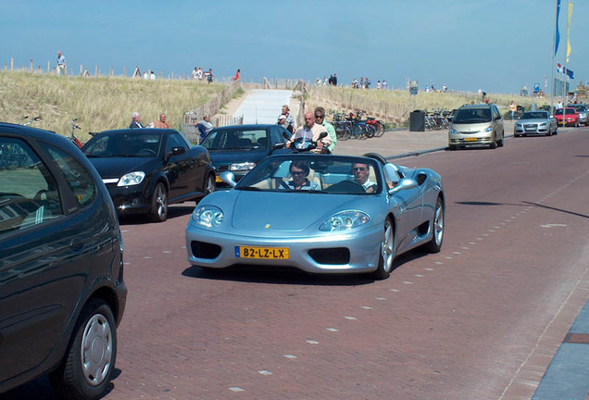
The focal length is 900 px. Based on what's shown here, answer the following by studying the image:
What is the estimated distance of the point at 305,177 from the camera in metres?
9.58

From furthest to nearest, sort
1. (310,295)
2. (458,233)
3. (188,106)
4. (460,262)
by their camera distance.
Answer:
(188,106) > (458,233) > (460,262) > (310,295)

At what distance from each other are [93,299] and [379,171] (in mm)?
5292

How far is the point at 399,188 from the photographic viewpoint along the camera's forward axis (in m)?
9.48

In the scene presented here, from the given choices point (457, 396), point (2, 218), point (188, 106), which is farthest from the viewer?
point (188, 106)

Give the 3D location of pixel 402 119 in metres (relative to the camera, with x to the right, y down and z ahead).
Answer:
(9.11, -6.76, 75.88)

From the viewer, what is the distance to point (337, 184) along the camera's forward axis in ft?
31.1

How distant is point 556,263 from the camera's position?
10.2 meters

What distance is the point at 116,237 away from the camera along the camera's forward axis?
17.2 ft

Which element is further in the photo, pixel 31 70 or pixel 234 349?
pixel 31 70

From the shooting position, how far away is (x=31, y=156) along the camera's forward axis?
4602mm

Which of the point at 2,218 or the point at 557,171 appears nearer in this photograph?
the point at 2,218

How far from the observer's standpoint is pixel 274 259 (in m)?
8.36

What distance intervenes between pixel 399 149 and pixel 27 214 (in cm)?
3417

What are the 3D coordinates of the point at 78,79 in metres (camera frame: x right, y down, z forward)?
(-17.15, -9.58, 71.25)

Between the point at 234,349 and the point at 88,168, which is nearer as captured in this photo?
the point at 88,168

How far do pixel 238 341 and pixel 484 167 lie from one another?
74.3 feet

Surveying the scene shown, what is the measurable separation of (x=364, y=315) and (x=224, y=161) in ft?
37.2

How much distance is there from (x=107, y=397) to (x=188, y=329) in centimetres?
177

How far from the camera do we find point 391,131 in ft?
188

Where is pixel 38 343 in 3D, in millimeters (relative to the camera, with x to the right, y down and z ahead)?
(-1193, 671, 4188)

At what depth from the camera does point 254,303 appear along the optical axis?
7.76m

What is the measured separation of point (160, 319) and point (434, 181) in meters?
5.15
